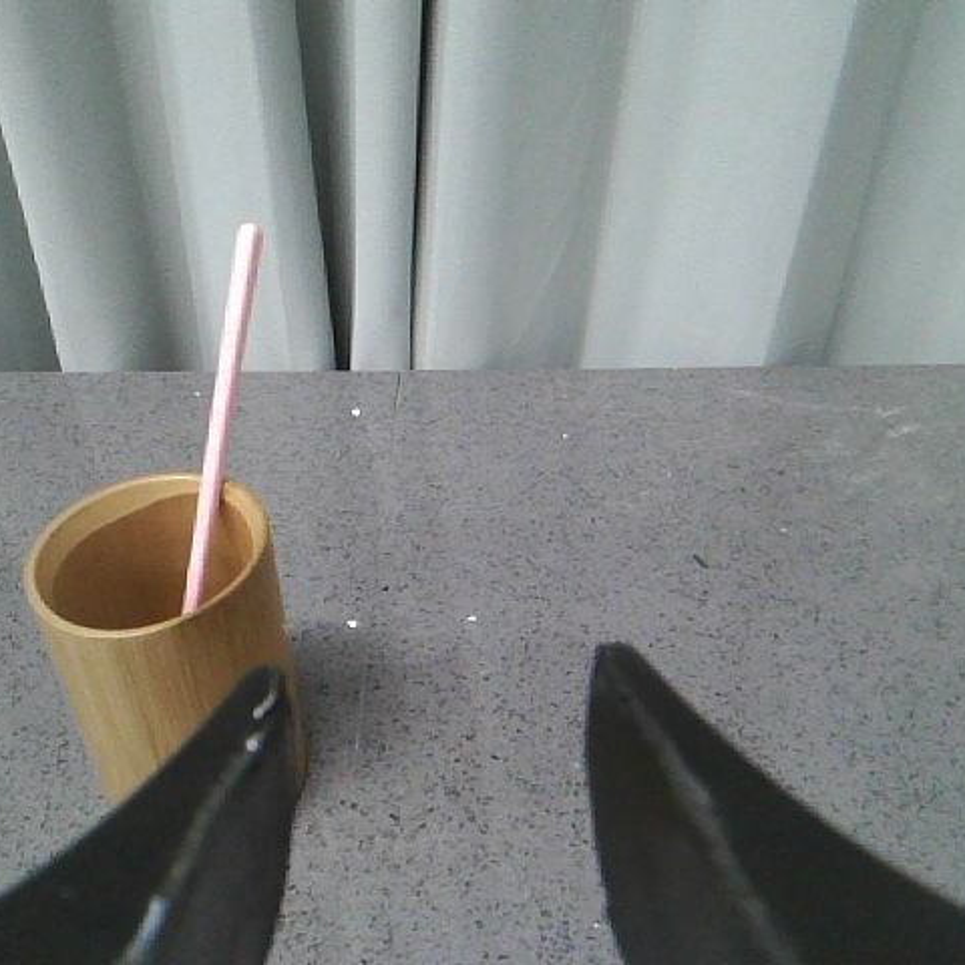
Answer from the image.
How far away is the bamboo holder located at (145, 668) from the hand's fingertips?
21.5 cm in a straight line.
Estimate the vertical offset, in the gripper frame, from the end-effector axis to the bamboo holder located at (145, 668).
Shift 9.8 cm down.
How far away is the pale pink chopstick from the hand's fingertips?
26.3 cm in a straight line.
